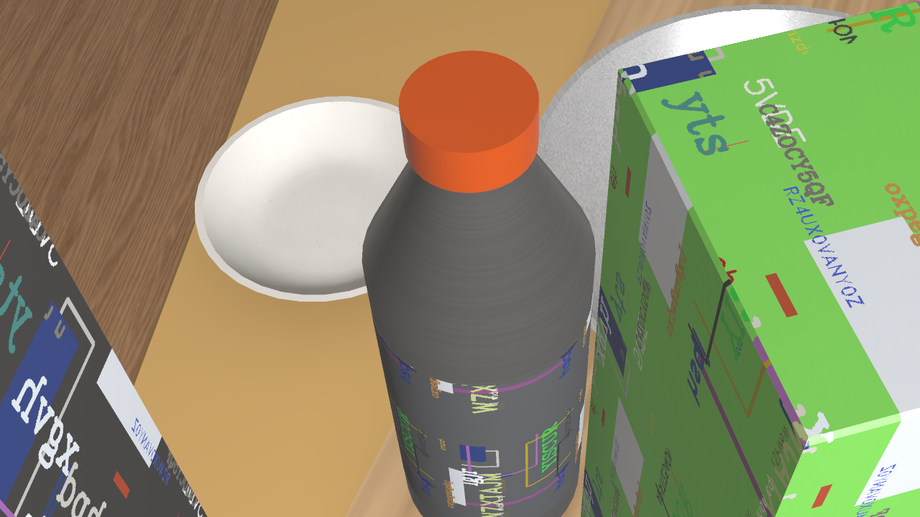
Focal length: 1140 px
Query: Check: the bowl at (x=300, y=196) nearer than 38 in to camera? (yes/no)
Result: yes
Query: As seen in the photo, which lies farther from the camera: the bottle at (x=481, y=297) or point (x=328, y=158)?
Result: point (x=328, y=158)
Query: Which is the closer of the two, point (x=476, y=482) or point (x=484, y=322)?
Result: point (x=484, y=322)
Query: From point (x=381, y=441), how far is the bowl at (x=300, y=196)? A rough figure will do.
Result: about 4 in
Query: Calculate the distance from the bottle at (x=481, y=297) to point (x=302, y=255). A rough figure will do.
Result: about 7 in
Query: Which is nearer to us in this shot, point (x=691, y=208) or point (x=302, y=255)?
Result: point (x=691, y=208)
